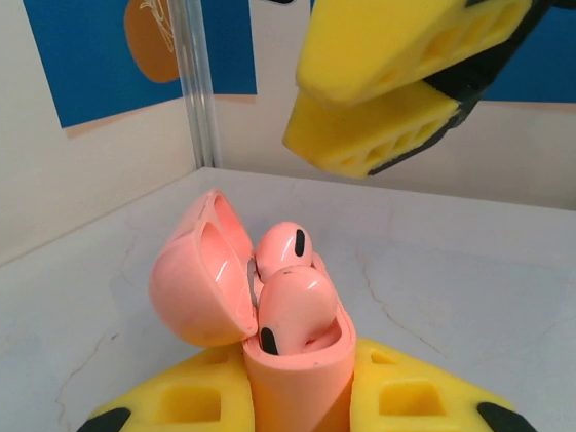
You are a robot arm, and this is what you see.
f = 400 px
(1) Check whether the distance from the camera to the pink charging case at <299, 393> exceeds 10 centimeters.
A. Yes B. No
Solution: B
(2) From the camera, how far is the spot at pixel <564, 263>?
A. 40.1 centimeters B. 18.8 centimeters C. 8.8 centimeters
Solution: A
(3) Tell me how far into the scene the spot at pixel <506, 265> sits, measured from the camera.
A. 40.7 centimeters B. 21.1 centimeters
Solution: A
